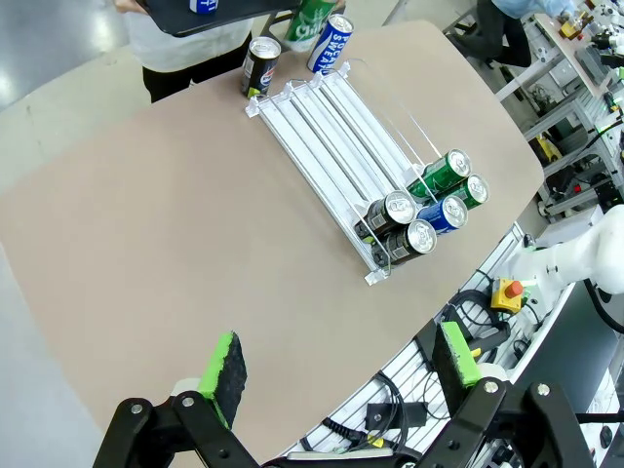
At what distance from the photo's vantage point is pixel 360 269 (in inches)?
23.36

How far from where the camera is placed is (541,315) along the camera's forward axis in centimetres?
84.9

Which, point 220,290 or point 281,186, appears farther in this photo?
point 281,186

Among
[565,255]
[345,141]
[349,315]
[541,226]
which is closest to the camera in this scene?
[349,315]

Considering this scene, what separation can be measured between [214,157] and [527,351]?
35.35 inches

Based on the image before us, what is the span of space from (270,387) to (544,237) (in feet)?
7.33

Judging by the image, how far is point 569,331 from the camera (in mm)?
852

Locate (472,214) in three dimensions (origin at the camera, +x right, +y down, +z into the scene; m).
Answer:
(0.351, -0.053, 0.714)

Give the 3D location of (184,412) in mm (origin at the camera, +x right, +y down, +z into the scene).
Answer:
(-43, 59, 105)

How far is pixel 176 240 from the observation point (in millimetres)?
507

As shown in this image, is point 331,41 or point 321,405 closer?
point 321,405

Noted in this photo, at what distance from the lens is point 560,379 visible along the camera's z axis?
79.4 centimetres

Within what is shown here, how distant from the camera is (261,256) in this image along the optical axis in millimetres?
543

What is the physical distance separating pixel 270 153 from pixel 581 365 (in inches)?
43.74

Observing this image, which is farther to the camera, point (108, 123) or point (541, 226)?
point (541, 226)

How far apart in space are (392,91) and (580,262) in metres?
0.61

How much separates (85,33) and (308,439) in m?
2.13

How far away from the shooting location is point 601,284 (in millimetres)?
623

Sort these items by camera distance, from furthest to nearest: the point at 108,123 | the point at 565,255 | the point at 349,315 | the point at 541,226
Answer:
1. the point at 541,226
2. the point at 108,123
3. the point at 565,255
4. the point at 349,315

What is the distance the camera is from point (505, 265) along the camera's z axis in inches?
35.72

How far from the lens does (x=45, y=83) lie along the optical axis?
51.08 inches

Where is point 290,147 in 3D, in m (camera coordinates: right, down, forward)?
(-0.036, -0.157, 0.598)

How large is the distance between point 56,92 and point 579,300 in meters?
2.36
